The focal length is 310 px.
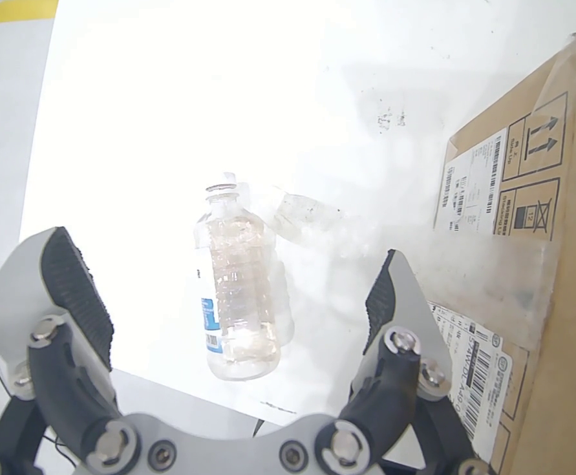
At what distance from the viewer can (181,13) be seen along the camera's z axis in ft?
1.041

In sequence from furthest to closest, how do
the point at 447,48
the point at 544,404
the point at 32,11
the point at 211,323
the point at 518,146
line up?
the point at 32,11
the point at 447,48
the point at 211,323
the point at 518,146
the point at 544,404

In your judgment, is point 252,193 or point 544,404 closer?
point 544,404

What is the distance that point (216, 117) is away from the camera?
1.036 ft

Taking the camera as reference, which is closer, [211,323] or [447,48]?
[211,323]

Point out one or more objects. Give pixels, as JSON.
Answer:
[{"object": "clear bottle", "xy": [236, 295]}]

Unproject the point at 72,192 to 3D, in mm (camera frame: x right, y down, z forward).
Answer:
(-258, -55, 332)

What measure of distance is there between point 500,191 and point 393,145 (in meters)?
0.129

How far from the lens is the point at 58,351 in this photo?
67 mm

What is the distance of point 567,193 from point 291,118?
0.228 meters

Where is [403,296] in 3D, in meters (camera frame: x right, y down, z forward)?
(0.038, 0.019, 0.109)

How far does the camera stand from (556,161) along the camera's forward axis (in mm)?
141

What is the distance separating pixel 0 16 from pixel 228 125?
147.2 cm

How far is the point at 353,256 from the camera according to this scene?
12.04 inches

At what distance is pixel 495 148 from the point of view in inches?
7.90

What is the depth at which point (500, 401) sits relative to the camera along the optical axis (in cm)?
15.7

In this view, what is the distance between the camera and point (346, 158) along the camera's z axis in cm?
30.5

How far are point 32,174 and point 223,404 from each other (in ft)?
1.191
